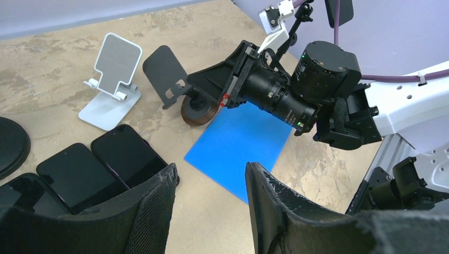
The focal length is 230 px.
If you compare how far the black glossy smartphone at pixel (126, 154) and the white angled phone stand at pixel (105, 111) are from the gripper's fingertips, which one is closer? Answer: the black glossy smartphone
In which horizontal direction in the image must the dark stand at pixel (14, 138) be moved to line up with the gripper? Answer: right
